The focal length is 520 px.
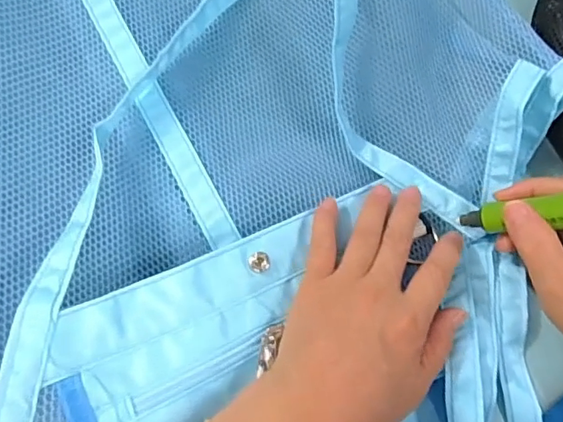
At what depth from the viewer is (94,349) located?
27.8 cm

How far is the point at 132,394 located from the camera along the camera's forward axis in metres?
0.279

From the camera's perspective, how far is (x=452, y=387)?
0.969ft

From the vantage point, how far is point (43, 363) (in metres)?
0.269

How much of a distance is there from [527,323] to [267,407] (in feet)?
0.559

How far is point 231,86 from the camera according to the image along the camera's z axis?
371 mm

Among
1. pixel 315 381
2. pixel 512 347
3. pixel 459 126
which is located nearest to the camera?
pixel 315 381

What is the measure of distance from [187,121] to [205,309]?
0.130 m

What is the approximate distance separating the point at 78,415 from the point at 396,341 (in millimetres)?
161

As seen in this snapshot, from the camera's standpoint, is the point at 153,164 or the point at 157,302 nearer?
the point at 157,302

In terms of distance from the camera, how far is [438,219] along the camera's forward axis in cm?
33.8

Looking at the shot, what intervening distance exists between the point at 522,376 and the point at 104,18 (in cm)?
35.5

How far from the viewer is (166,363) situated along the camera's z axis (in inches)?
11.30

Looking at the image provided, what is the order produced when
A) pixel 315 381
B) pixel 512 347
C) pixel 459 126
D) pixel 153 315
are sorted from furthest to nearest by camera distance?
pixel 459 126, pixel 512 347, pixel 153 315, pixel 315 381

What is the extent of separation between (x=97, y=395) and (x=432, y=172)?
0.240 metres

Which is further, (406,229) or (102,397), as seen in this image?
(406,229)

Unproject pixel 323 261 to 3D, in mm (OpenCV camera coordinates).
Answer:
(24, 28, 295)

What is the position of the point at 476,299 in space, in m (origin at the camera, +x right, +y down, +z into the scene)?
(0.120, 0.054, 0.320)

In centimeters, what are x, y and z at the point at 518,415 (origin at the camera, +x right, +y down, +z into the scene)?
(13.9, 11.9, 30.9)

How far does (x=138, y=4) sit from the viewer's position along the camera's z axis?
1.192 feet

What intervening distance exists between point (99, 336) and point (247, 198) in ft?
0.399

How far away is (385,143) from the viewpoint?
356mm

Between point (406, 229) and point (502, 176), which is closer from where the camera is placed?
point (406, 229)
